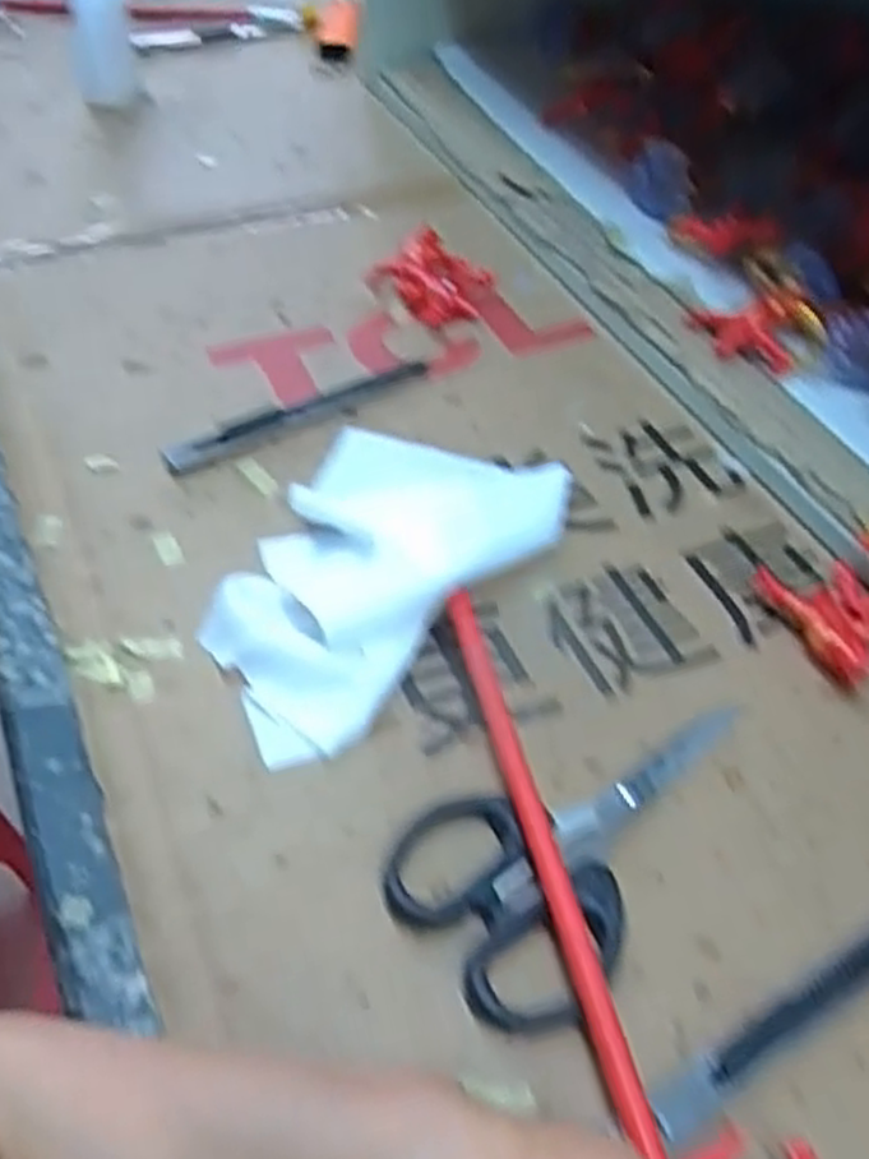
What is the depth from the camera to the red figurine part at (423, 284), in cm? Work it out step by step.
Opposite edges: (395, 252), (480, 319)
True size parallel to the image plane ≈ 5.1 cm
Size in pixels = sqrt((480 - 395)^2 + (319 - 252)^2) = 108 px
Focal length ≈ 990 px
Distance = focal length * true size / size in pixels = 990 * 5.1 / 108 = 46.8 cm
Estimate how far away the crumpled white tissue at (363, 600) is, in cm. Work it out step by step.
Opposite edges: (565, 467), (265, 767)
True size parallel to the image plane ≈ 14.7 cm
Size in pixels = sqrt((565 - 265)^2 + (767 - 467)^2) = 424 px
Distance = focal length * true size / size in pixels = 990 * 14.7 / 424 = 34.3 cm
